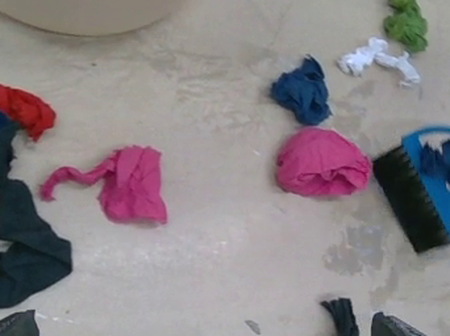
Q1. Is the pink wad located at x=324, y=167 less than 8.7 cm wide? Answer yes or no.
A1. Yes.

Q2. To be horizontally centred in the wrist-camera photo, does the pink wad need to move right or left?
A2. Left.

